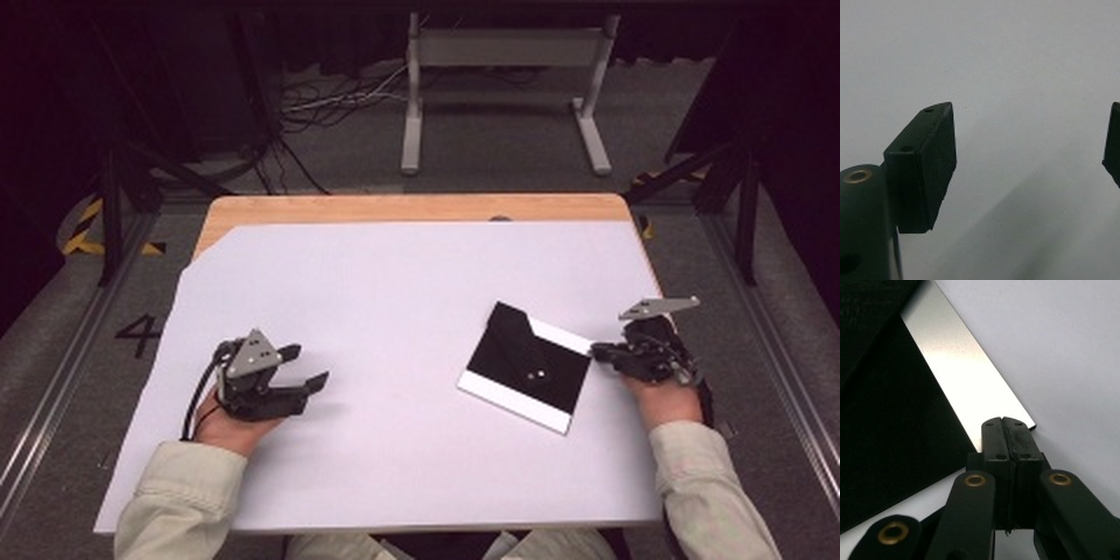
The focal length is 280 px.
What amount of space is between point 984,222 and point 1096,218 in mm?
50

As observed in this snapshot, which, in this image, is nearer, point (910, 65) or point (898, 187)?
point (898, 187)

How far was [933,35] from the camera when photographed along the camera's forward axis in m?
0.211

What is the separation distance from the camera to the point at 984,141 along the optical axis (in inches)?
5.93

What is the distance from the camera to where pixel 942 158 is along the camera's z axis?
0.093 meters

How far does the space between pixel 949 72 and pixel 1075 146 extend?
9.4cm

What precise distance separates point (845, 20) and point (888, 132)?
5.00 inches

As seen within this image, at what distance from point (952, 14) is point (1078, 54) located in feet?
0.345

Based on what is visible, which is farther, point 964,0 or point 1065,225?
point 964,0

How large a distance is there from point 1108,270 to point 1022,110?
0.092 metres

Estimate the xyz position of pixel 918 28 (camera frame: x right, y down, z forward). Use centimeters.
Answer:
(-4.6, -8.4, 21.7)

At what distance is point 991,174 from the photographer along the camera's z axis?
13.9cm

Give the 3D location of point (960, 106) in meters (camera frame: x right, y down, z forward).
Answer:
(-0.011, -0.020, 0.167)

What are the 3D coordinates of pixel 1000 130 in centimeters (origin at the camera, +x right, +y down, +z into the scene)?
(1.2, -0.5, 15.3)

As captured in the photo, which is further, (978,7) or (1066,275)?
(978,7)

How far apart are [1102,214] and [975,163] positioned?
0.065 metres

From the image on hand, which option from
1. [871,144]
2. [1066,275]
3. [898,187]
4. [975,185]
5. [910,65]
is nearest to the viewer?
[898,187]

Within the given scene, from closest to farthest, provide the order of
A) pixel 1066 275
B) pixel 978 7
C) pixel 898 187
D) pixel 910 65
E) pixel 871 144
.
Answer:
pixel 898 187 < pixel 1066 275 < pixel 871 144 < pixel 910 65 < pixel 978 7

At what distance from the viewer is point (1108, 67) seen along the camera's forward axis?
174mm

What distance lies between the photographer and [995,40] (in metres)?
0.200

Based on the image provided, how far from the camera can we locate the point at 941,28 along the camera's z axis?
215mm

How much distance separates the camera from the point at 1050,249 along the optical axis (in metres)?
0.115

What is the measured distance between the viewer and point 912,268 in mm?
117
